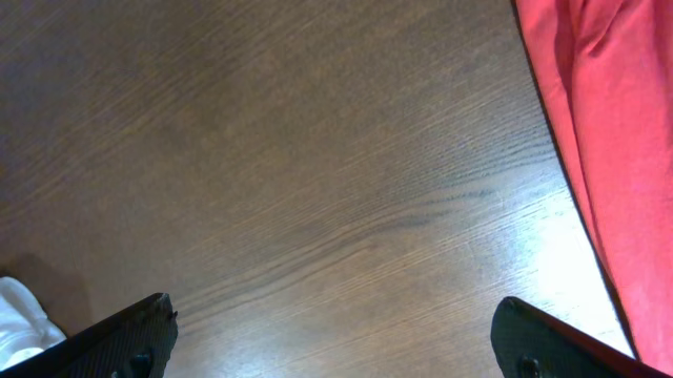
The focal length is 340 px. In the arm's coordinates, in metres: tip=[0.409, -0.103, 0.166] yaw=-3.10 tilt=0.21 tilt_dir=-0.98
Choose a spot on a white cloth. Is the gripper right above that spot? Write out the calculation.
White cloth: at (28, 334)
Where the gripper would land: (359, 177)
Offset right in the image: about -0.327 m
Offset up in the image: about -0.172 m
Image right, in the arm's axes = (cos(yaw), sin(yaw)) = (cos(-3.10), sin(-3.10)) = (-0.999, -0.042)
Image up, in the arm's axes = (-sin(yaw), cos(yaw)) = (0.042, -0.999)
Move = offset right * image right + offset up * image up = -0.327 * (-0.999, -0.042) + (-0.172) * (0.042, -0.999) = (0.319, 0.186) m
New position = tip + move = (0.409, -0.103) + (0.319, 0.186) = (0.728, 0.083) m
Distance to move = sqrt(0.319^2 + 0.186^2) = 0.369 m
Lined up (within 0.02 m)? 0.369 >= 0.02, so no
